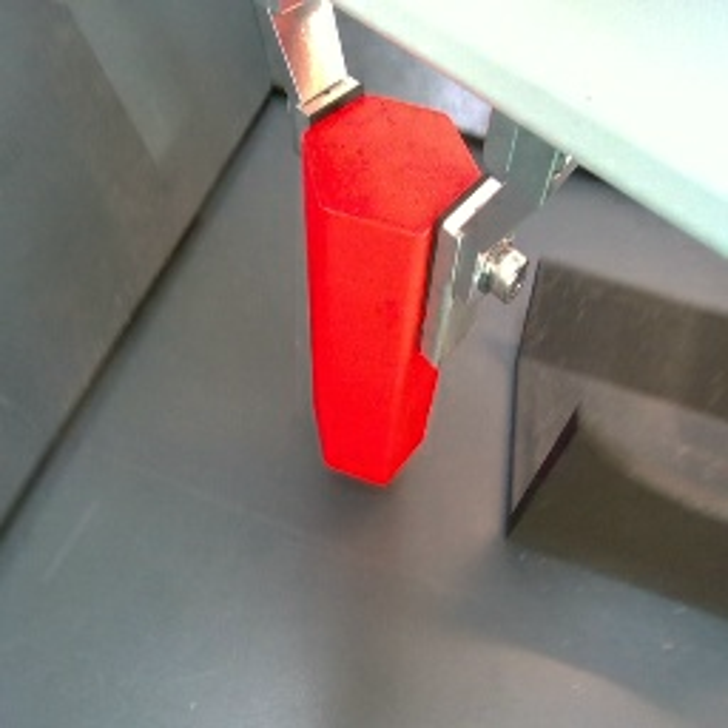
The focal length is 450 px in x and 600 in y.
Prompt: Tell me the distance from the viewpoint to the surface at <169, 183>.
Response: 270mm

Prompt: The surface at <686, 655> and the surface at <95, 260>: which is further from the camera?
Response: the surface at <95, 260>

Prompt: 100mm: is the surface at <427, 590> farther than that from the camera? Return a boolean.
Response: true

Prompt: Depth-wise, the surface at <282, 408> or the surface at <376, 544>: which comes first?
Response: the surface at <376, 544>

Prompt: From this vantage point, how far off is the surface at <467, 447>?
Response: 221mm

